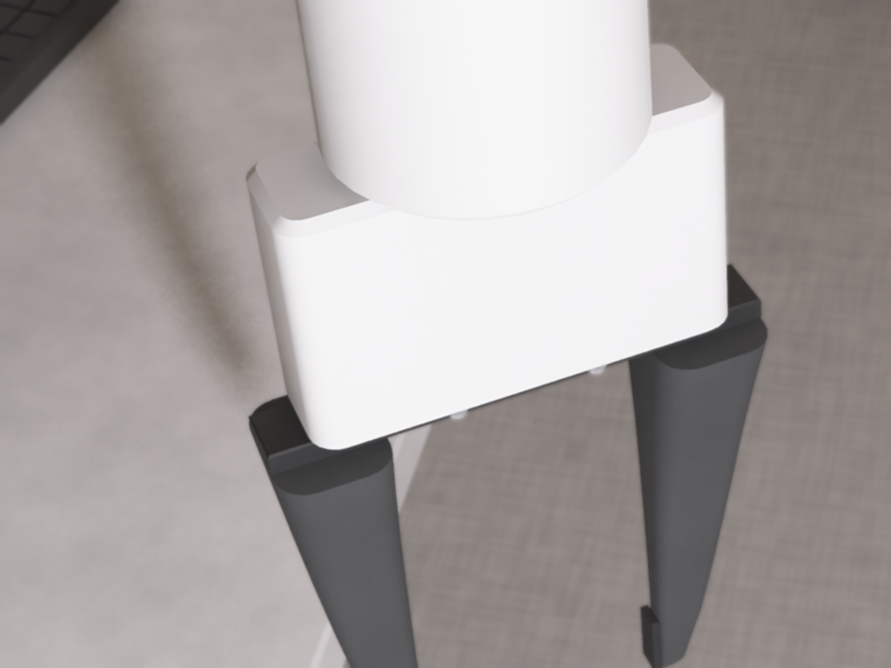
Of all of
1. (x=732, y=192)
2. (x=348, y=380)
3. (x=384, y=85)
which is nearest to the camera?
(x=384, y=85)

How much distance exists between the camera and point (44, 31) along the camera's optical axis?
3.444 feet

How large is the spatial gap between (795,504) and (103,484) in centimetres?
89.2

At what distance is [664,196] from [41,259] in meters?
0.524

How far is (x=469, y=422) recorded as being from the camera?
173.3cm

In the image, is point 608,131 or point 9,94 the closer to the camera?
point 608,131

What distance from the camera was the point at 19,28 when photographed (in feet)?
3.442

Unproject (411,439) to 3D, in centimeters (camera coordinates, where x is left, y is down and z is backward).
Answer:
(1.4, 4.2, -86.6)

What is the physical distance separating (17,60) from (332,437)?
60.1 centimetres

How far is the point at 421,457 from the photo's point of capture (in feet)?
5.605

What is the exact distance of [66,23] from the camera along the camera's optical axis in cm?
105.5

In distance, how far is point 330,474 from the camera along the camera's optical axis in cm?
48.9

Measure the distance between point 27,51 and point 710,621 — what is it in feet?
2.418

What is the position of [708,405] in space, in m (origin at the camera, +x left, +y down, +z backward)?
(-0.062, 0.017, -0.517)

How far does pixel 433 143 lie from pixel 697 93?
0.233 ft

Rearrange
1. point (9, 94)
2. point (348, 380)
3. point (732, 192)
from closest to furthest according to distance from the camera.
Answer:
point (348, 380)
point (9, 94)
point (732, 192)

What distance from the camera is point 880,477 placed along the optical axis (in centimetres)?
165.6

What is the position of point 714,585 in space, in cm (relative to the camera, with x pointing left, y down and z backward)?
(-19.5, 18.2, -159.1)

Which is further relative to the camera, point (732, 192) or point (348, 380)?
point (732, 192)

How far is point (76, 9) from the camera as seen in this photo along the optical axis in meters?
1.063

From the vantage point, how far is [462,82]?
16.36 inches

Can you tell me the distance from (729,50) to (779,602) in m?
0.674
